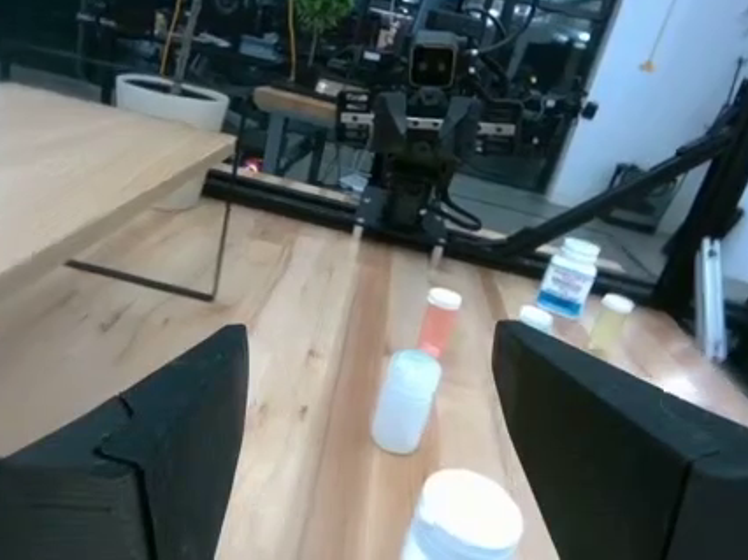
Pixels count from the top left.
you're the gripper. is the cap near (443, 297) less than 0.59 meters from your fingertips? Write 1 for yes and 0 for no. 1
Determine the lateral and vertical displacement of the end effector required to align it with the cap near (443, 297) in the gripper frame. right 0.091 meters; down 0.139 meters
